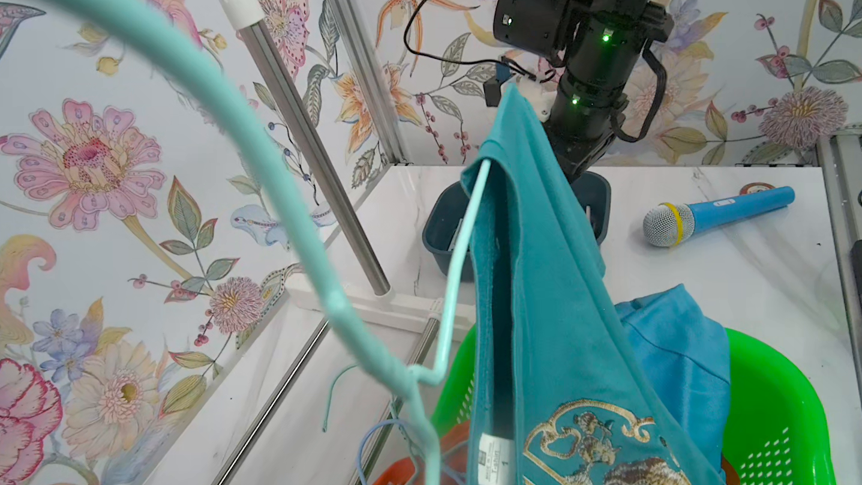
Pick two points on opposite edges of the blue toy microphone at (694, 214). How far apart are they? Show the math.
Real size ≈ 15.7 cm
Edge pixels: (643, 233), (766, 190)
Apparent size = √((766 - 643)² + (233 - 190)²) = 130 px
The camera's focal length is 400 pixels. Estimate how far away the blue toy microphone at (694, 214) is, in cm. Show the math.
Distance = focal length × real size / apparent size = 400 × 15.7 / 130 = 48.3 cm
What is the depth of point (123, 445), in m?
0.53
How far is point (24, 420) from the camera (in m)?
0.45
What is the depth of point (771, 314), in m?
0.42
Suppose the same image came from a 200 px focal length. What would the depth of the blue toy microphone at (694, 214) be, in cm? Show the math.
Distance = focal length × real size / apparent size = 200 × 15.7 / 130 = 24.2 cm
